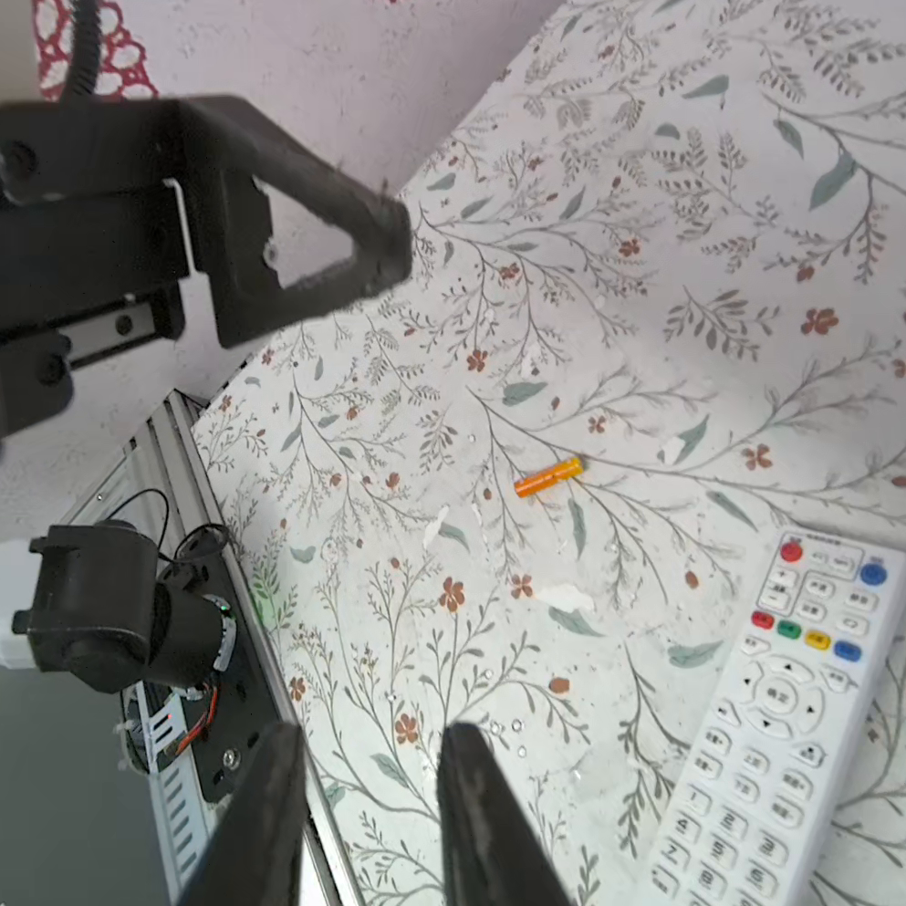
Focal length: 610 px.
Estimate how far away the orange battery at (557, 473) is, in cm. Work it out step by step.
True size ≈ 4.3 cm
Edges: (515, 491), (583, 463)
Size in the image = √((583 − 515)² + (491 − 463)²) = 74 px
Depth = focal length × true size ÷ size in the image = 610 × 4.3 ÷ 74 = 35.4 cm
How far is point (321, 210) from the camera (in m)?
0.14
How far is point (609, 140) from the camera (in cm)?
48.2
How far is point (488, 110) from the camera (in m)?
0.59
